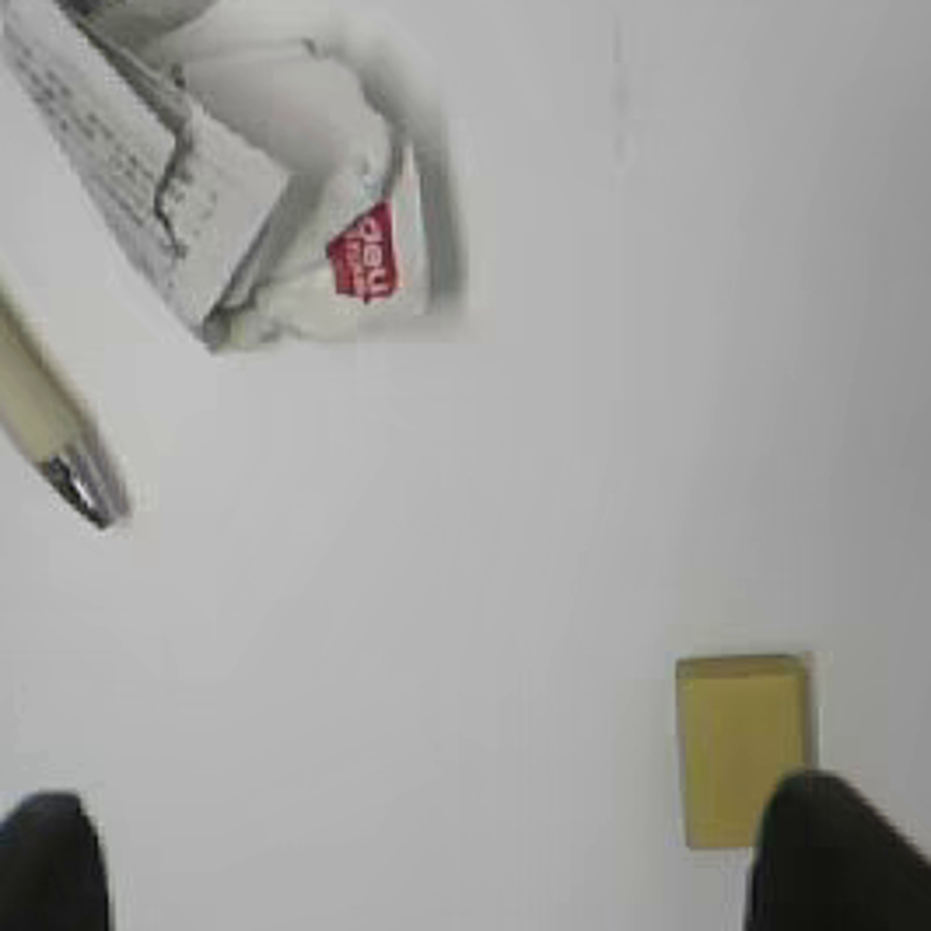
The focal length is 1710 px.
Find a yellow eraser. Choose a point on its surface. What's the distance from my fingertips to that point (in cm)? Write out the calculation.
Where the fingertips would meet: pixel (431, 917), depth ≈ 12.1 cm
Yellow eraser: pixel (740, 708), depth ≈ 29.6 cm
Forward = object depth − fingertip depth = 29.6 − 12.1 = 17.5 cm
Right of the fingertips ≈ 5.1 cm
Down from the fingertips ≈ 0.1 cm
Total distance = √(forward² + right² + down²) = √(17.5² + 5.1² + 0.1²) = 18.2 cm
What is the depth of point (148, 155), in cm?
26.1
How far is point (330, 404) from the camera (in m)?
0.302
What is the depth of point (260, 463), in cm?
30.6
